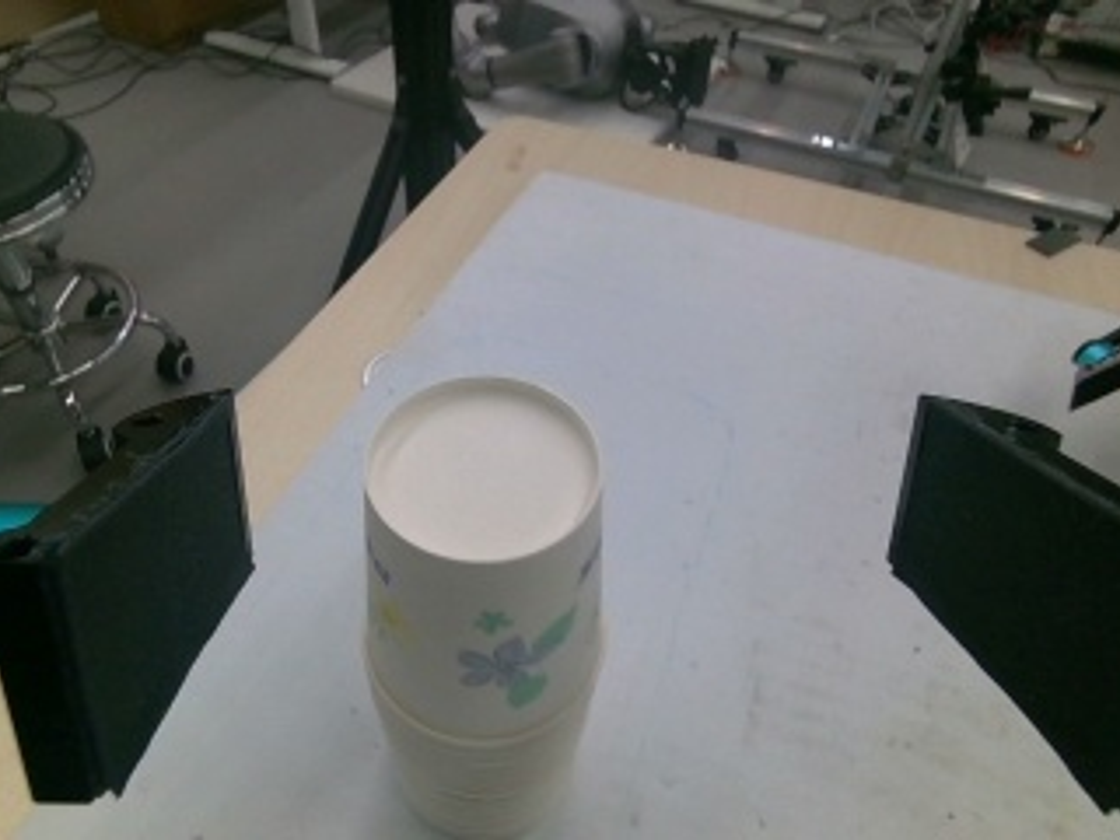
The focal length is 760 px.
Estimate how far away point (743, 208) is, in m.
0.603
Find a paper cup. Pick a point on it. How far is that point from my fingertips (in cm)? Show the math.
Where the fingertips would meet: pixel (570, 462), depth ≈ 11.2 cm
Paper cup: pixel (481, 456), depth ≈ 17.6 cm
Ahead = object depth − fingertip depth = 17.6 − 11.2 = 6.4 cm
Right of the fingertips ≈ -1.5 cm
Down from the fingertips ≈ 0.2 cm
Total distance = √(ahead² + right² + down²) = √(6.4² + (-1.5)² + 0.2²) = 6.6 cm
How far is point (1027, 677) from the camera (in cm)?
8.0
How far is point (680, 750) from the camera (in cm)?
30.6
